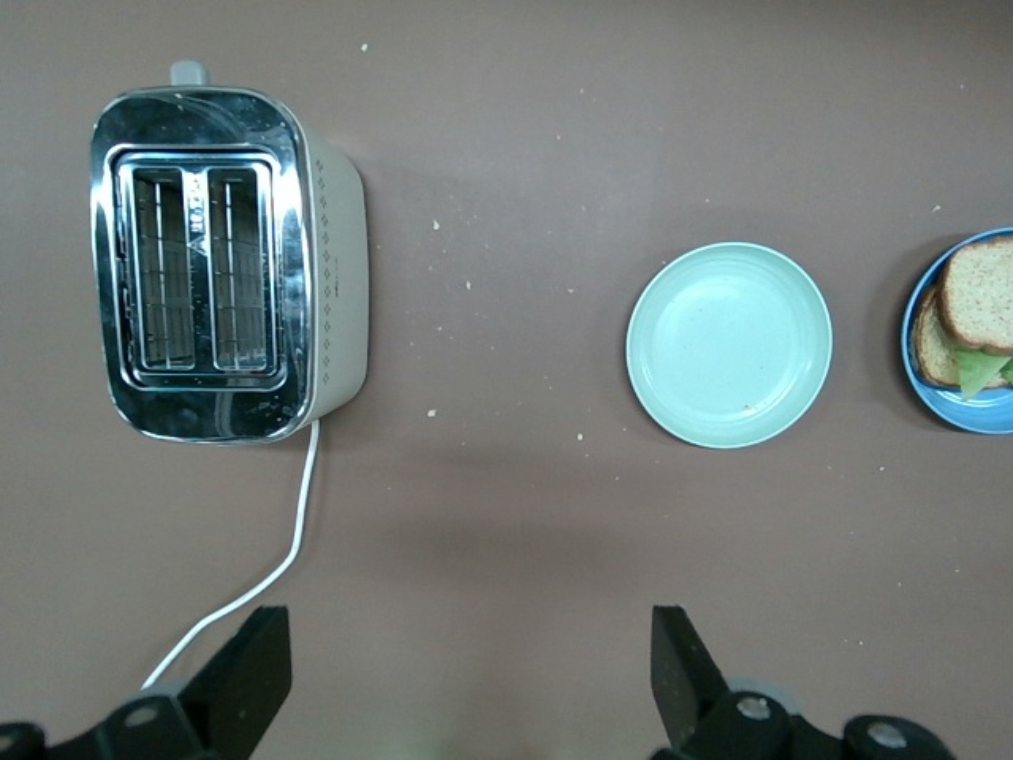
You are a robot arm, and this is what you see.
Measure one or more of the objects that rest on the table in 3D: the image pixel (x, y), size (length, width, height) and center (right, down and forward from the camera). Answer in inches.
1. silver toaster: [230, 246], [10.6, 6.1, 7.4], [-8.0, -4.0, 20.1] in

